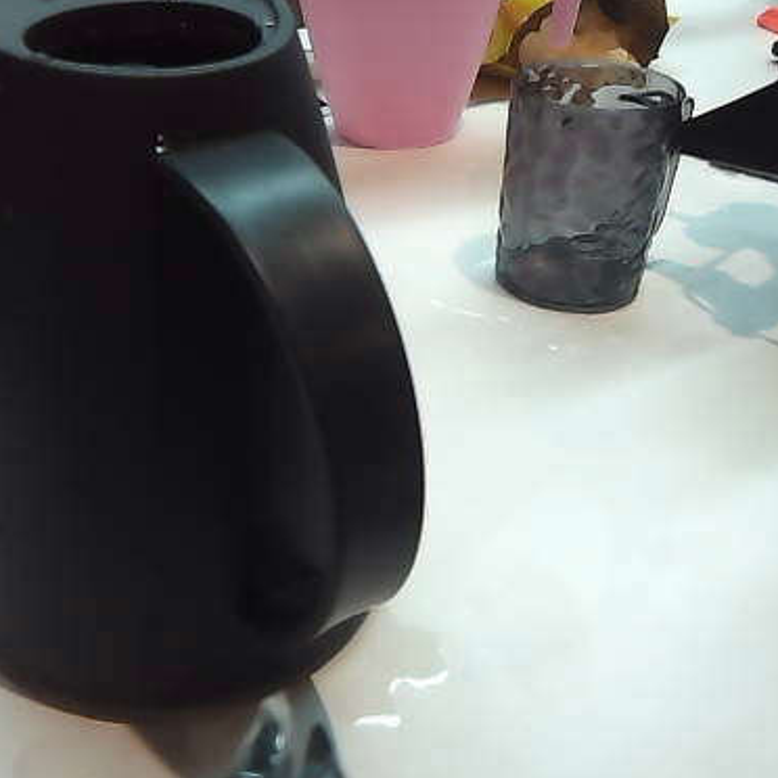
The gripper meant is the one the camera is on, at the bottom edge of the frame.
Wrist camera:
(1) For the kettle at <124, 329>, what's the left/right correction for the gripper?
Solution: 5 centimetres to the left
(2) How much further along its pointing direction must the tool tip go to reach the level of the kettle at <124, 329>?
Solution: 12 centimetres
